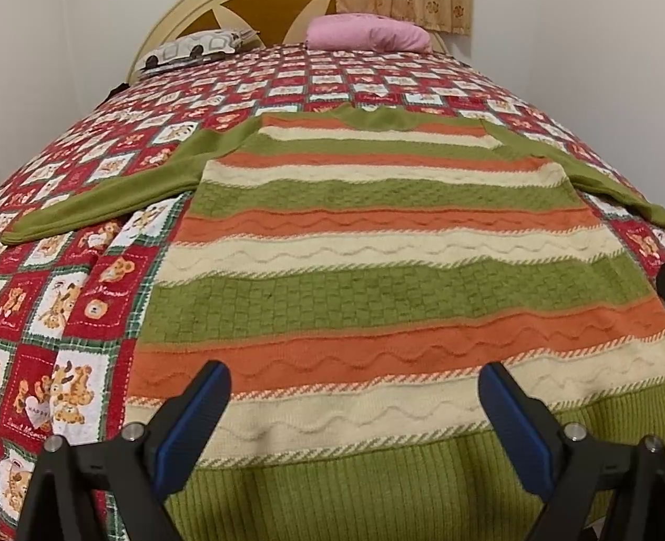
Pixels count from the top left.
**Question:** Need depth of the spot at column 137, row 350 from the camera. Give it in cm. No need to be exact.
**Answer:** 18 centimetres

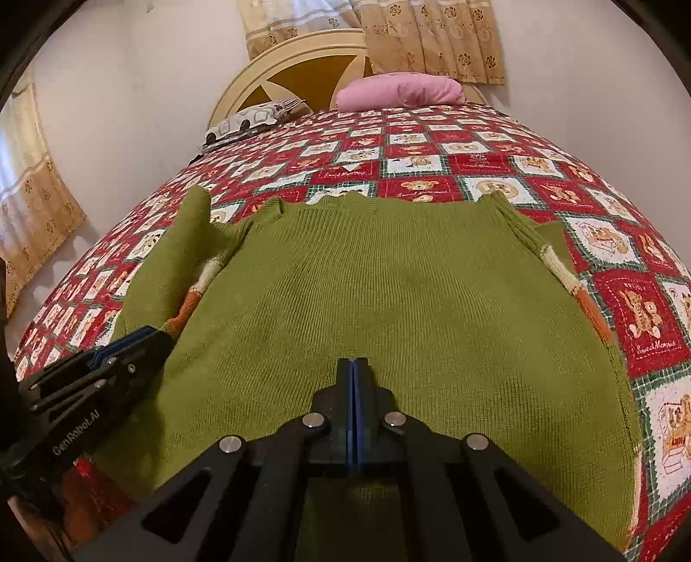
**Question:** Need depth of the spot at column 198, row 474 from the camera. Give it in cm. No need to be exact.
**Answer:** 5 centimetres

